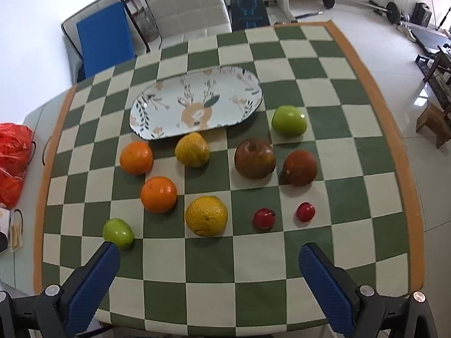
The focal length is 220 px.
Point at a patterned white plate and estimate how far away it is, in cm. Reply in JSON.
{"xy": [207, 99], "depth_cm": 41.2}
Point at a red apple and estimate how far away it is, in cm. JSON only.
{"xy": [264, 218], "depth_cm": 30.2}
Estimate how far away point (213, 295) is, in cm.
30.2
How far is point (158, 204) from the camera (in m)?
0.332
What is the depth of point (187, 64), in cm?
47.1
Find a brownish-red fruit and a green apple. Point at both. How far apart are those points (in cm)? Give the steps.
Brownish-red fruit: pixel (254, 157), depth ≈ 30.6 cm
Green apple: pixel (289, 121), depth ≈ 31.8 cm
Difference in the image plane ≈ 8.8 cm
Depth difference = 31.8 − 30.6 = 1.2 cm
Distance = √(difference in the image plane² + depth difference²) = √(8.8² + 1.2²) = 8.9 cm
